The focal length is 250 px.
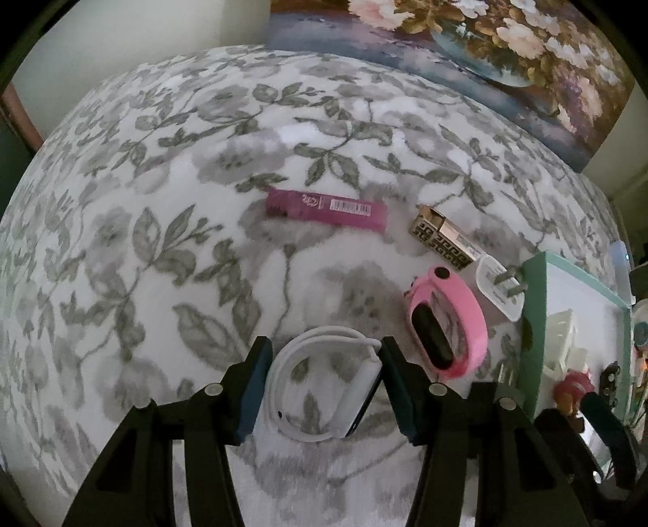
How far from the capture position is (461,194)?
180 millimetres

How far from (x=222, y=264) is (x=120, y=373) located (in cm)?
11.1

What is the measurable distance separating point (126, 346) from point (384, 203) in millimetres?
210

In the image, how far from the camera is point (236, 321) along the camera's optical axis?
140 millimetres

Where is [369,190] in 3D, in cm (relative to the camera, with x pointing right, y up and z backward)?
(3.4, 6.5, -17.4)

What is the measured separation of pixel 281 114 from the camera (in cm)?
19.6

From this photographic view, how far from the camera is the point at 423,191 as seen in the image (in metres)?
0.176

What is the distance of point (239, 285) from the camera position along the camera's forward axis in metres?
0.147

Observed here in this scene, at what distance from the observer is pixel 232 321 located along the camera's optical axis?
14.0cm

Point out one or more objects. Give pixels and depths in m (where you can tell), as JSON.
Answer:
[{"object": "white smartwatch", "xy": [324, 389], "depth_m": 0.133}, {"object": "pink fitness band", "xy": [445, 320]}, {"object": "white charger plug", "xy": [496, 290], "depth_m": 0.115}, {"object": "gold patterned box", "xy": [443, 243], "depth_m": 0.152}, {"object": "magenta stick pack", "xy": [326, 211], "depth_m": 0.155}]

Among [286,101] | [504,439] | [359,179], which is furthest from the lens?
[286,101]

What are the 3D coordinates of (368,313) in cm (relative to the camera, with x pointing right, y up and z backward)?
(2.8, -2.1, -14.8)

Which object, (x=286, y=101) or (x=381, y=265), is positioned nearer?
(x=381, y=265)

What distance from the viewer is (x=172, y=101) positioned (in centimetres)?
20.5

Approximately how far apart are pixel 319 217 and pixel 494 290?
117 millimetres

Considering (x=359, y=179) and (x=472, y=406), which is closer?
(x=472, y=406)

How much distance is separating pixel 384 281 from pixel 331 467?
12.2 centimetres

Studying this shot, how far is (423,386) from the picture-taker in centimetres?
8.0
